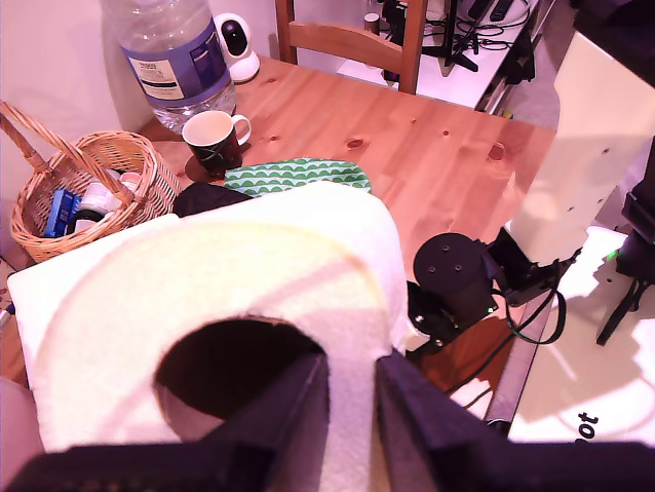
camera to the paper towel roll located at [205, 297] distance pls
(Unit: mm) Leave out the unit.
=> 111
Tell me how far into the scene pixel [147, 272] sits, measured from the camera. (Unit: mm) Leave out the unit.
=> 111
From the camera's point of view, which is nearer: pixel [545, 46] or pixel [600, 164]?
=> pixel [600, 164]
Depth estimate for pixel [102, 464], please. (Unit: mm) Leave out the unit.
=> 56
